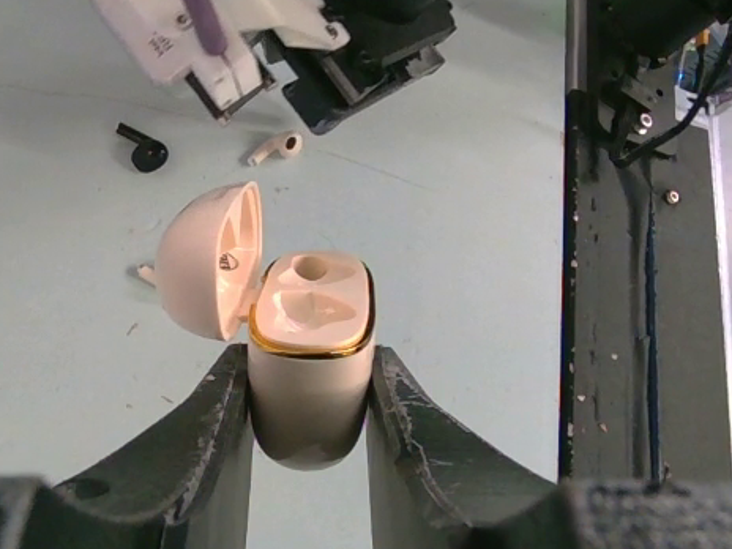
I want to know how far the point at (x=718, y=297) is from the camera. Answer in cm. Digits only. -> 47.0
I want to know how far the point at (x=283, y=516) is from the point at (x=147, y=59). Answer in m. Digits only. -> 0.215
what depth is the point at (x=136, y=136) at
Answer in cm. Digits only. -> 33.8
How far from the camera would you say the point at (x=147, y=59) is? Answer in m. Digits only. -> 0.205
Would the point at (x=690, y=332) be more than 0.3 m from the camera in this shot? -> Yes.
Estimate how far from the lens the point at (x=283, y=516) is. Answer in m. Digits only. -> 0.318
